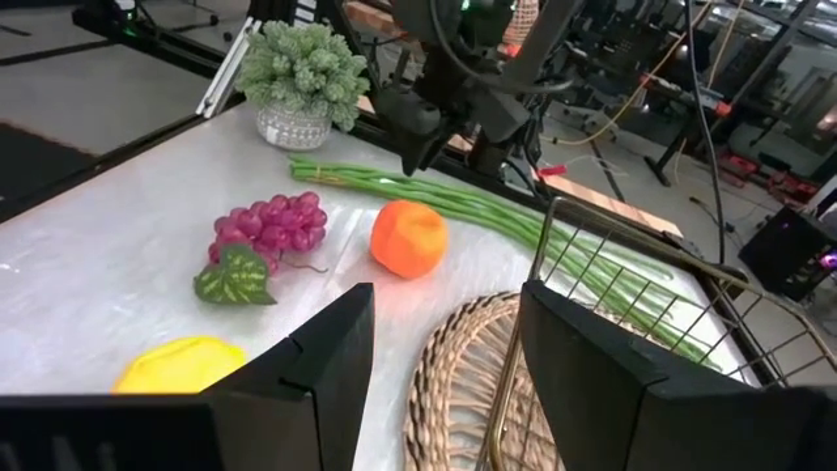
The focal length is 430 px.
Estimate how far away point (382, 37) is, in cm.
148.7
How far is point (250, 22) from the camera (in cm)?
56.5
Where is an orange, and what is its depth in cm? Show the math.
Pixel: (408, 244)
Opposite edges: (375, 221), (443, 255)
Apparent size = √((443 - 375)² + (255 - 221)²) = 76 px
True size ≈ 7.0 cm
Depth = focal length × true size / apparent size = 430 × 7.0 / 76 = 39.6 cm
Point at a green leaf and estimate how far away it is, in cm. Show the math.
Pixel: (230, 283)
Opposite edges: (198, 274), (267, 274)
Apparent size = 267 - 198 = 69 px
True size ≈ 5.0 cm
Depth = focal length × true size / apparent size = 430 × 5.0 / 69 = 31.2 cm
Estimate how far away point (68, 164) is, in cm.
38.6
